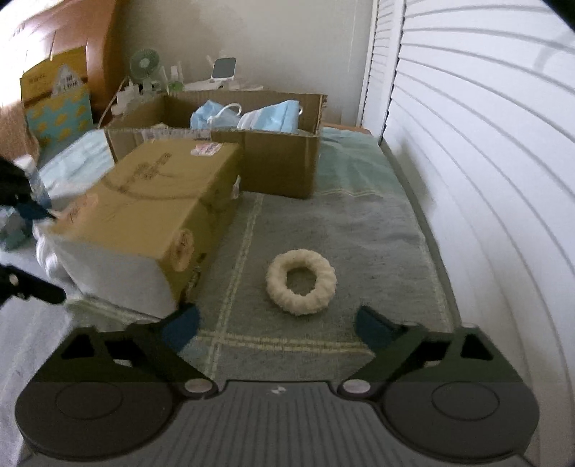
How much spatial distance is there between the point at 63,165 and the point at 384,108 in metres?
0.560

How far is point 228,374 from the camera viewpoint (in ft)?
0.432

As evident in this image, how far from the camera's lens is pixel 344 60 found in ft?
2.395

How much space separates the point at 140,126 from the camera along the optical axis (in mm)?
281

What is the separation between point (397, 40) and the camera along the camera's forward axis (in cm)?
30.5

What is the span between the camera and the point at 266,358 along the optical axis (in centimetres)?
13.9

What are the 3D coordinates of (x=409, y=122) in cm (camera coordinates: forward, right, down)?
(30.0, 17.5, -16.6)

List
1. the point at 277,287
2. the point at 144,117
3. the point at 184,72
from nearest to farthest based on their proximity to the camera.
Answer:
1. the point at 277,287
2. the point at 144,117
3. the point at 184,72

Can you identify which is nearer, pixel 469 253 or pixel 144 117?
pixel 469 253

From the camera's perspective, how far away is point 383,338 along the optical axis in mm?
100

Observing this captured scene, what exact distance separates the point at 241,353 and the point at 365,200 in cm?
17.5

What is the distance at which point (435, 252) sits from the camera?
0.219 meters

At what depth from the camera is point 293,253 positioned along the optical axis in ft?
0.571

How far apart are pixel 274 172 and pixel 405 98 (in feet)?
0.822

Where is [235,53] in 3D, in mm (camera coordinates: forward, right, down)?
(753, -150, -672)

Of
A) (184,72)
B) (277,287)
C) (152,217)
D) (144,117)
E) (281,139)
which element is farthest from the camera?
(184,72)

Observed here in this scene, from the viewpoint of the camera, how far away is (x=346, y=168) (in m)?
0.288

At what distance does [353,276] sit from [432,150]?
17.7 centimetres

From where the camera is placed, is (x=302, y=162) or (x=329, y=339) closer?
(x=329, y=339)

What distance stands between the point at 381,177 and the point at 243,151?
158 mm

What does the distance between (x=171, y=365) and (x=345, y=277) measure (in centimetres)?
13.5

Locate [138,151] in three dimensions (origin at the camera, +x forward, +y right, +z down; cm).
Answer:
(19.3, -11.7, -7.9)

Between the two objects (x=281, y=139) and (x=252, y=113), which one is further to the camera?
(x=252, y=113)
